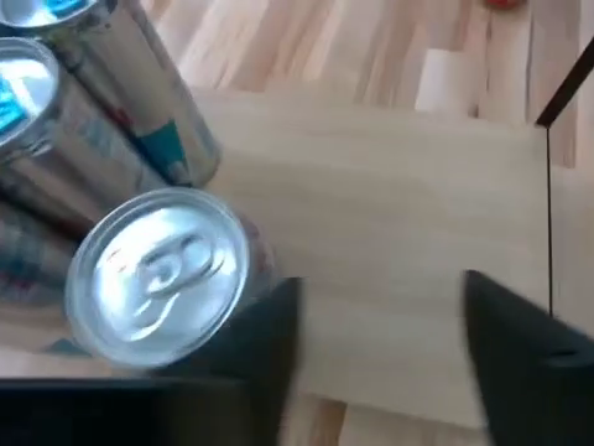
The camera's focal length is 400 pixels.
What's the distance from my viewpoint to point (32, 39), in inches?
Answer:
About 6.3 inches
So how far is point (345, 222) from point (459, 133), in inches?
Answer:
About 4.1 inches
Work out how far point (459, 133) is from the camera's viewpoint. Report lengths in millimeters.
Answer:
About 270 millimeters
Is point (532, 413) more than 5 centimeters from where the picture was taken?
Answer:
Yes
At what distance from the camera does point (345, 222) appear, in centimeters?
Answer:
About 25.6 centimeters
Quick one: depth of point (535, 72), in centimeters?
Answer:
About 33.5 centimeters
